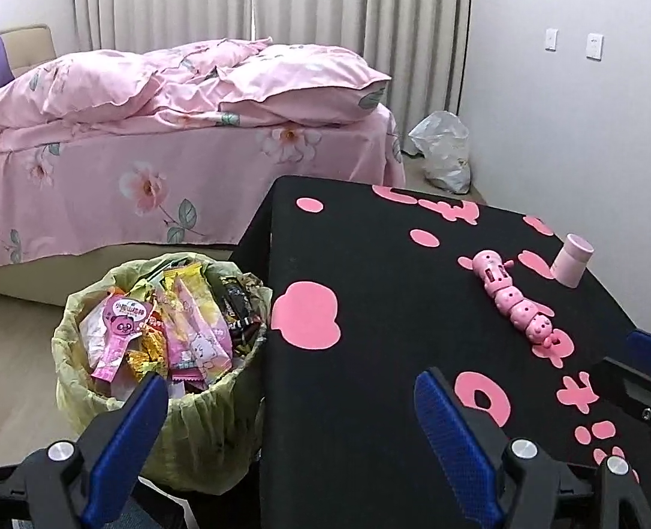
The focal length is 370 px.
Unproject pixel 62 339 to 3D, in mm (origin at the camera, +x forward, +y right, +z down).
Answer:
(287, -255, 71)

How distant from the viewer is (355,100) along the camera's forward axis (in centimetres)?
58.4

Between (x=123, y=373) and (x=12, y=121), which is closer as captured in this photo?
(x=123, y=373)

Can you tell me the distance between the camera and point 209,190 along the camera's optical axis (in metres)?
0.70

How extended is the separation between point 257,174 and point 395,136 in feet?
1.05

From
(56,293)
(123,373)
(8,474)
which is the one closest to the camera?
(8,474)

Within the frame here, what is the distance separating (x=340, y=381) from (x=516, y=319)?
0.716ft

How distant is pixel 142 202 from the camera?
2.338 ft

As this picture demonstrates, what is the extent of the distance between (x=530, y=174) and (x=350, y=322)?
1.41m

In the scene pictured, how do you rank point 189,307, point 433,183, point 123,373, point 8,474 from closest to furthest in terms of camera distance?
point 8,474
point 123,373
point 189,307
point 433,183

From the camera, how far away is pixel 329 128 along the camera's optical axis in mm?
639

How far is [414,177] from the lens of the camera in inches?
83.00

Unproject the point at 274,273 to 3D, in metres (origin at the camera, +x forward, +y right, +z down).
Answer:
(0.387, -0.054, 0.009)

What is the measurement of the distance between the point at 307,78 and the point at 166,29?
215.4 centimetres

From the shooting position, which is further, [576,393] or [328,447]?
[576,393]

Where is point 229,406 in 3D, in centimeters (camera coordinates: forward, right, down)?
(28.0, -7.8, 11.7)

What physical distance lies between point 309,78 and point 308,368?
0.51 metres

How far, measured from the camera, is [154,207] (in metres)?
0.72

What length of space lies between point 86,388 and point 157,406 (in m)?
0.22

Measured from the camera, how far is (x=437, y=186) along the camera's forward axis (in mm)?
2009

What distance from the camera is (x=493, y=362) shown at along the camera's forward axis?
0.32 m

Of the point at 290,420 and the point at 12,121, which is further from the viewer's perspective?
the point at 12,121

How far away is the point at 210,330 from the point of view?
1.044 feet
